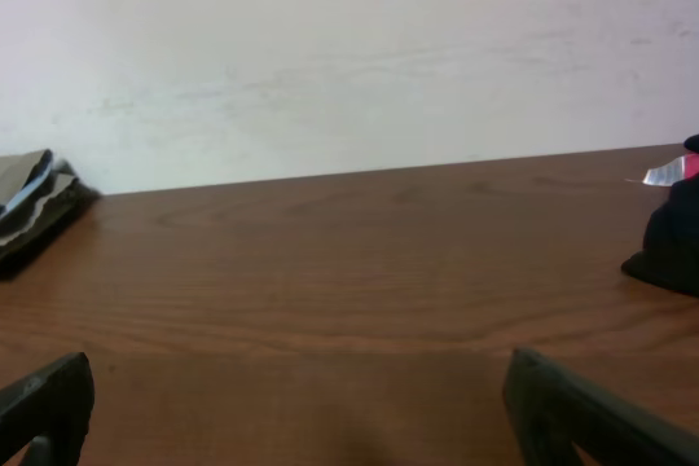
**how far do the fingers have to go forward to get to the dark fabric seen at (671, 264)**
0.21 m.

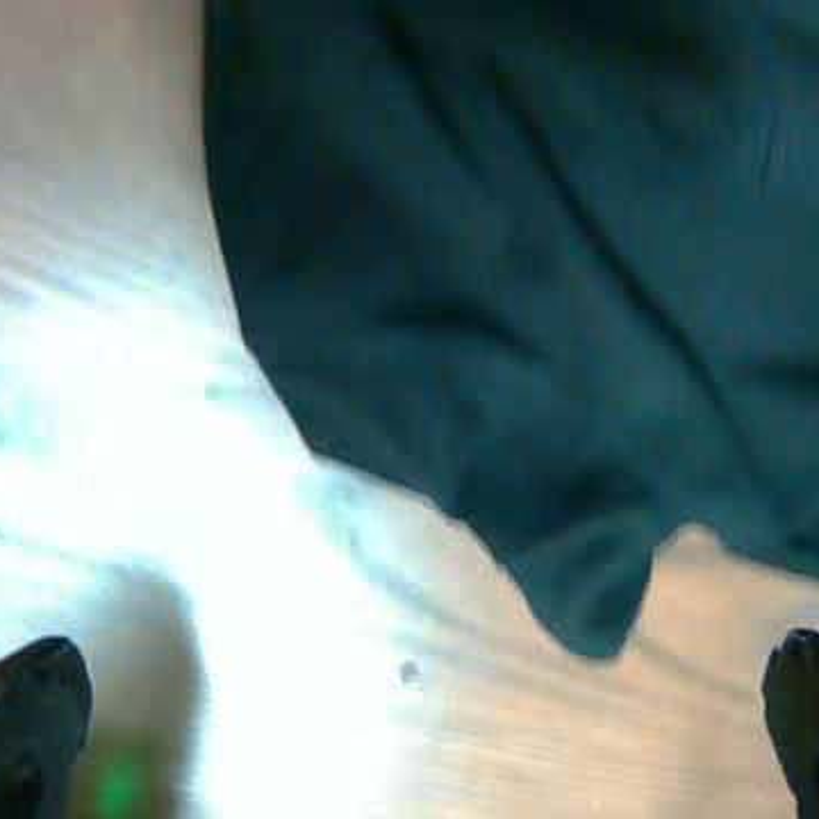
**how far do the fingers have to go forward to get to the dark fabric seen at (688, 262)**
0.18 m.

